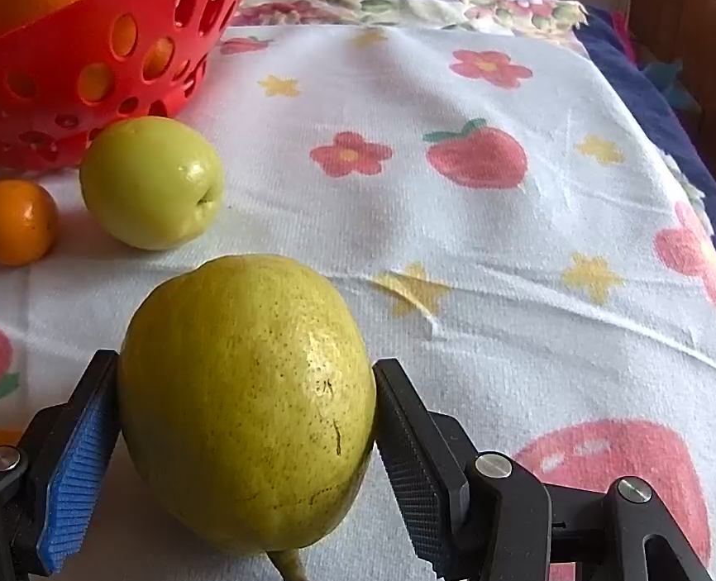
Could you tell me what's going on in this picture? A gripper has its two jaws around a yellowish-green fruit with a stem, on a white cloth printed with strawberries and flowers, with other fruit and a red basket nearby.
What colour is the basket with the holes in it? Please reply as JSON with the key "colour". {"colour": "red"}
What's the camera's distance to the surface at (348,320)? About 4.2 inches from the camera.
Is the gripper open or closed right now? Its jaws are apart, closed only as far as the fruit between them.
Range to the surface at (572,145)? About 9.4 inches from the camera.
